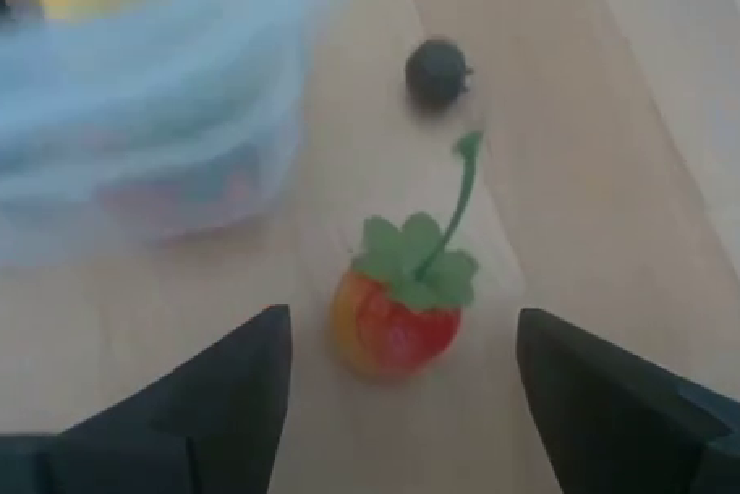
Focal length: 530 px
<question>what move, relative to the hand itself, reaches the dark berry
[cm] A rough figure will do. Format: JSON Use signs: + is right and down and forward.</question>
<answer>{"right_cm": 1, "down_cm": -5, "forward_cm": 4}</answer>
